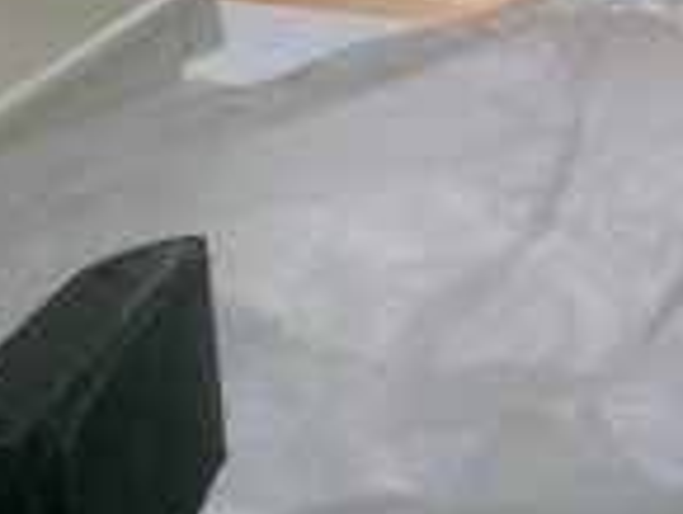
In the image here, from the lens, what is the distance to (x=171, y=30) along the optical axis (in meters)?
0.31

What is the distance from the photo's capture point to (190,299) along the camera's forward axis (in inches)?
3.81

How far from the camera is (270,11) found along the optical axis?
49.8 centimetres

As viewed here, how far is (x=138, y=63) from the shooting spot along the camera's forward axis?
0.984 ft

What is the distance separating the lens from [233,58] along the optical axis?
0.46m
